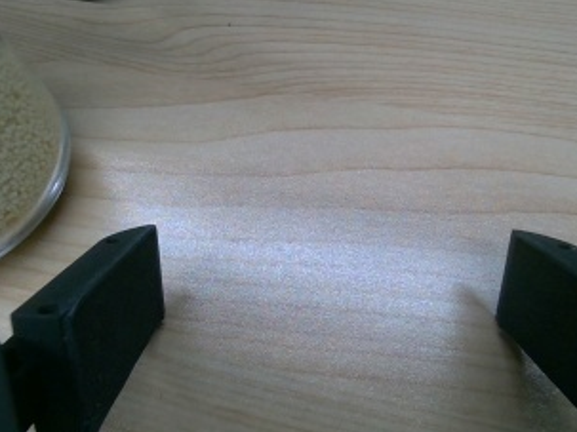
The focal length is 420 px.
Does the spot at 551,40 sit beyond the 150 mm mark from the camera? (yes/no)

no

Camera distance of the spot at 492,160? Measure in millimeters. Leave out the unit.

73

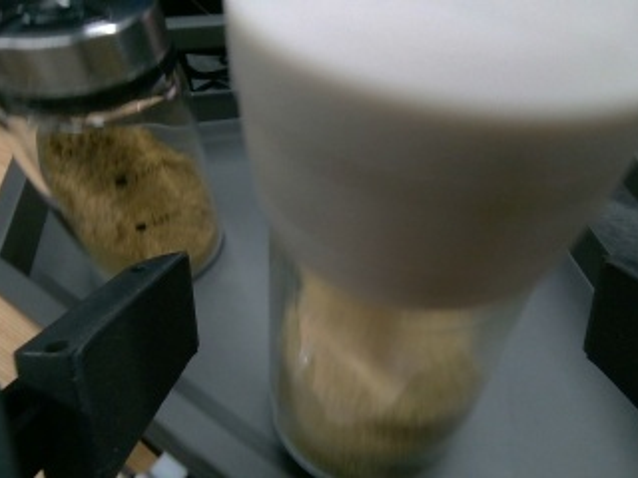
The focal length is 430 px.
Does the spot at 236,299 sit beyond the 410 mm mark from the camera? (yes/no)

no

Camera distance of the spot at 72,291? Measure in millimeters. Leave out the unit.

267

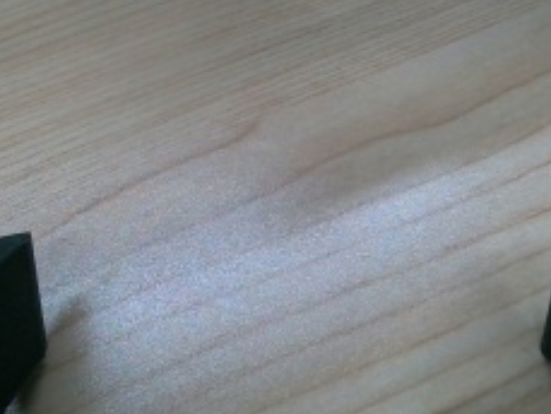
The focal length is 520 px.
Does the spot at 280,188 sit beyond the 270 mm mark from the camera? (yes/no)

no

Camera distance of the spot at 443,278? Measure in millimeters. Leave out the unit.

158

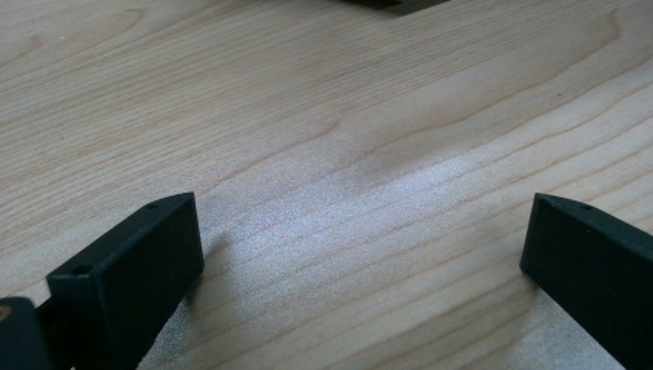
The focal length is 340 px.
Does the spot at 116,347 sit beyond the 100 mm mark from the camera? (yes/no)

no

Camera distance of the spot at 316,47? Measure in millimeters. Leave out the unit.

206

